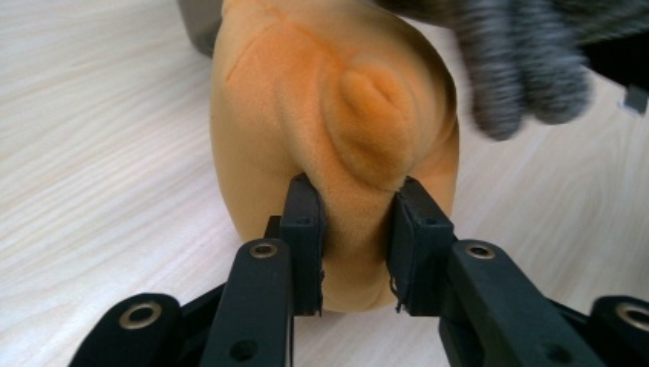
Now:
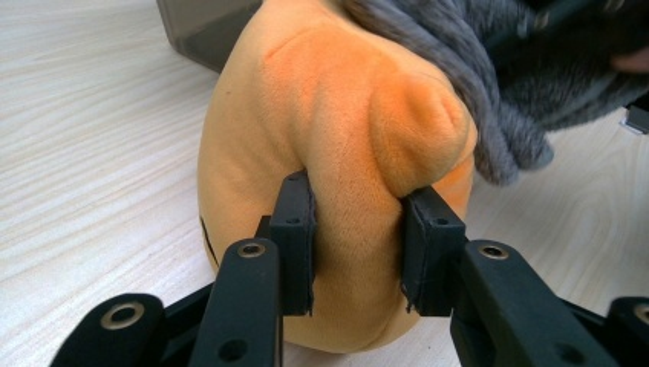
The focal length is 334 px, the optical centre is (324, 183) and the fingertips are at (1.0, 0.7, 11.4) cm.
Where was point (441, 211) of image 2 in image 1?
[442, 222]
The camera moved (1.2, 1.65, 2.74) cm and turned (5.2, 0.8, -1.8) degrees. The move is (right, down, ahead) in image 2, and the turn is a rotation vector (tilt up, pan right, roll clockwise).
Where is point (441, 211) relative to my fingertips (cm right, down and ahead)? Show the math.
In image 1: (442, 222)
Lens distortion: small
Without the rotation = (442, 222) rotated by (-5.2, -0.8, 1.8) degrees = (437, 257)
Shift in y = 257 - 211 = 46 px
Pixels from centre = 257 - 183 = 74 px
Depth = (focal length * move down - pixels from centre * move ahead) / shift = (334 * 1.65 - 74 * 2.74) / 46 = (551.1 - 202.76) / 46 = 348.34 / 46 = 7.6 cm
Right of the camera = (x - centre x) * depth / focal length = (441 - 324) * 7.6 / 334 = 2.7 cm
Down from the camera = (y - centre y) * depth / focal length = (211 - 183) * 7.6 / 334 = 0.6 cm
From the fingertips = (right, down, depth) - fingertips = (2.7, 0.6, 7.6) - (1.0, 0.7, 11.4) = (1.7, -0.1, -3.8) cm
If I closed now, would that point be between the fingertips? maybe
